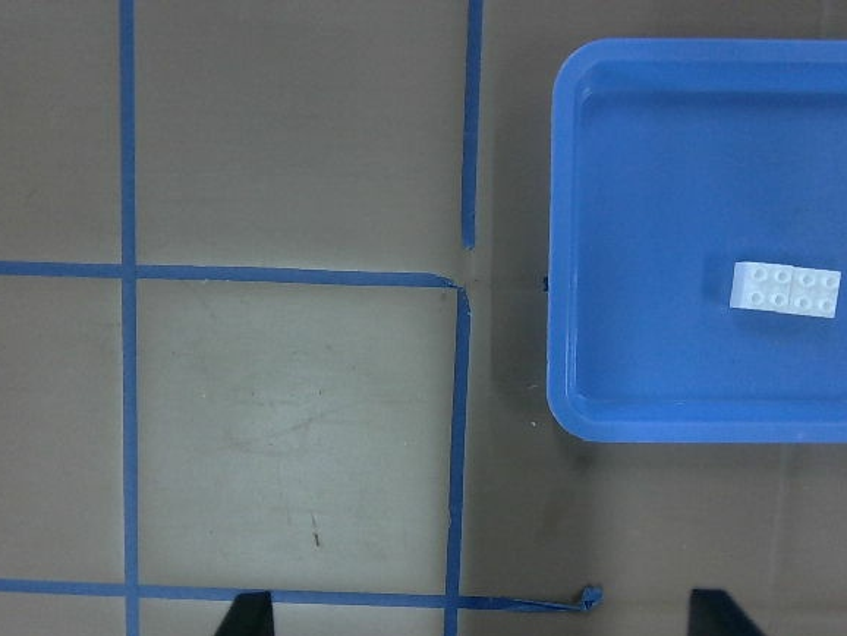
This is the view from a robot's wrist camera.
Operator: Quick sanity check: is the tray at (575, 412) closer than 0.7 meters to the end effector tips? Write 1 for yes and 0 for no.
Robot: 1
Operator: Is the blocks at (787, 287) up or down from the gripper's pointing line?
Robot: up
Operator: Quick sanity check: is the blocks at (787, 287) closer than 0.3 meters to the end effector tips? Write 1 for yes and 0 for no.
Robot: 0
